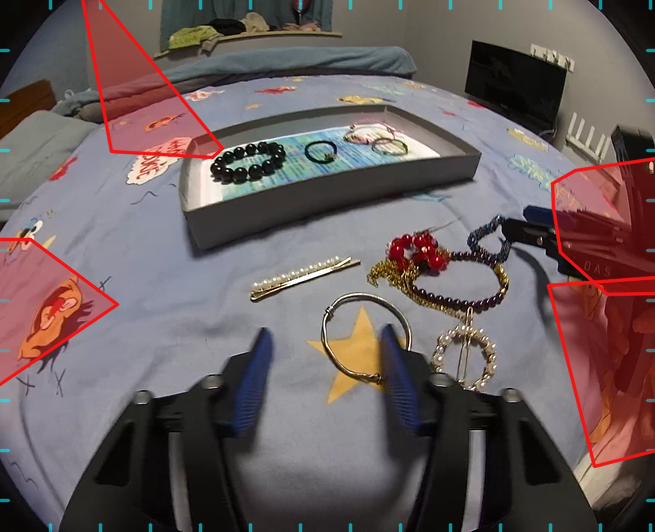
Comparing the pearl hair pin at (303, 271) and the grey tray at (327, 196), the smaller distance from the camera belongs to the pearl hair pin.
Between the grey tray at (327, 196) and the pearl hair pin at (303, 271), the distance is 6.5 centimetres.
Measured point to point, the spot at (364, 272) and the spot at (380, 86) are 80.5 centimetres apart.
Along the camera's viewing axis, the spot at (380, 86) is 65.9 centimetres out.
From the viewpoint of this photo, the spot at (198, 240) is 16.0 centimetres away.
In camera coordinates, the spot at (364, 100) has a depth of 48.9 centimetres.
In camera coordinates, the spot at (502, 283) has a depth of 14.1 centimetres.
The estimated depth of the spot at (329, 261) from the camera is 15.8 centimetres.
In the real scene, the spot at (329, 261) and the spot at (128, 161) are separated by 39.9 centimetres, point to point.
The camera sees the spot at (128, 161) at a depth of 29.1 centimetres.
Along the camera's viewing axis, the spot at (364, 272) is 15.3 centimetres out.
